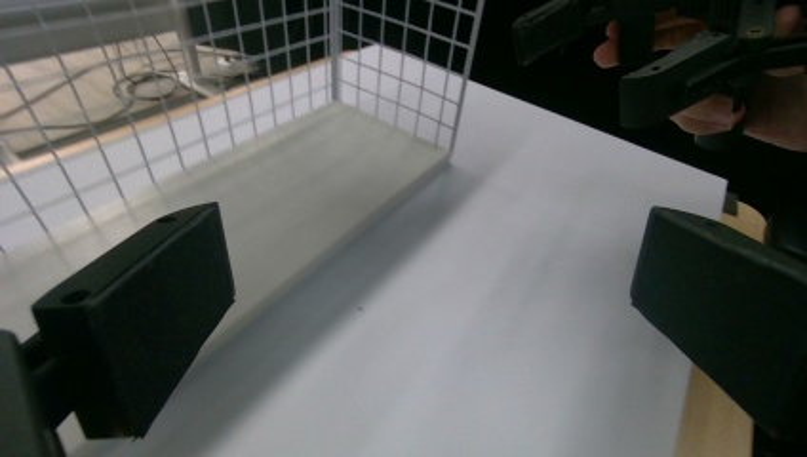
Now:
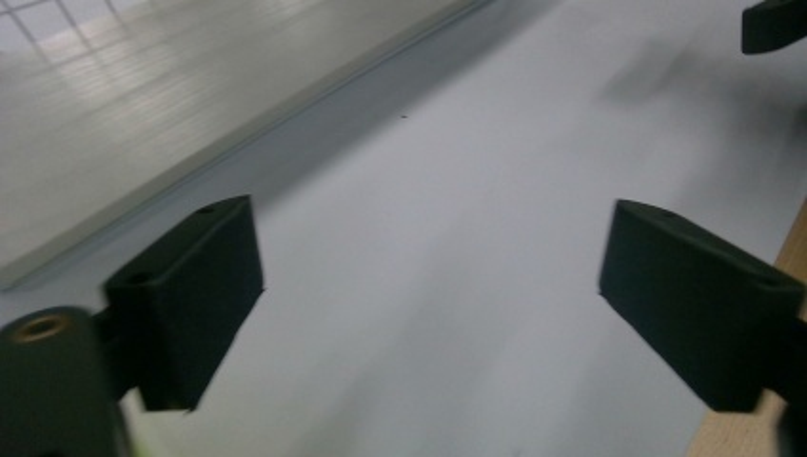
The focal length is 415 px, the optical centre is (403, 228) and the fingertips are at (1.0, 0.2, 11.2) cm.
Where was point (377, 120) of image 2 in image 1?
[337, 314]
